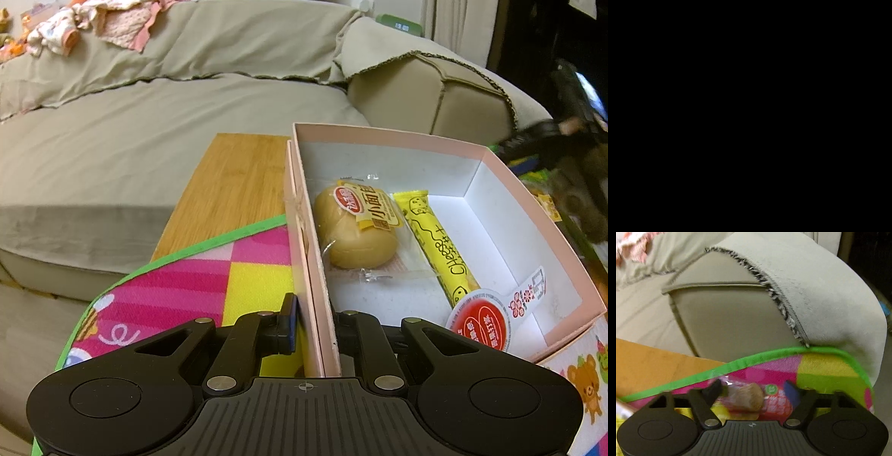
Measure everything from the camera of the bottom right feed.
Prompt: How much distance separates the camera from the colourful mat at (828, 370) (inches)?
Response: 6.6in.

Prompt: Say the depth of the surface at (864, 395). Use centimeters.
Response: 15.5cm.

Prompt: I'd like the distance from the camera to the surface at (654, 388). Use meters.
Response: 0.156m.

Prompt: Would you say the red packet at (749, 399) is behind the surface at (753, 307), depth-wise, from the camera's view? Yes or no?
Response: Yes.

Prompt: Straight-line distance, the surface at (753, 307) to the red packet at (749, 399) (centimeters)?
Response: 9.8cm.

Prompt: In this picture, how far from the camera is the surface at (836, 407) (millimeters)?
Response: 60mm.

